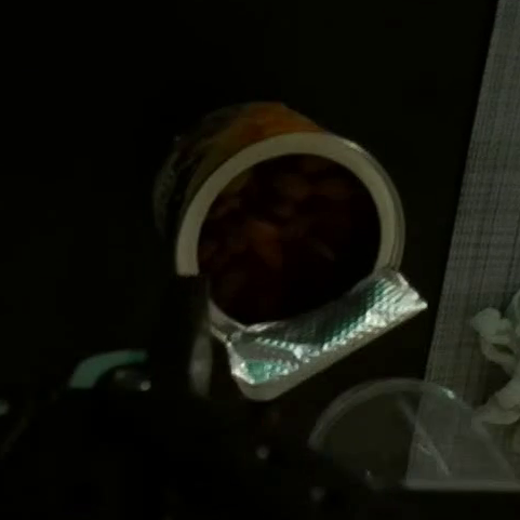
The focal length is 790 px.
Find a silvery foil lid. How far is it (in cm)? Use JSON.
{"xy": [323, 331], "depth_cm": 28.3}
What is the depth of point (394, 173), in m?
0.354
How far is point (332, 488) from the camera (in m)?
0.086
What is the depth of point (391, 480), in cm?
40.3
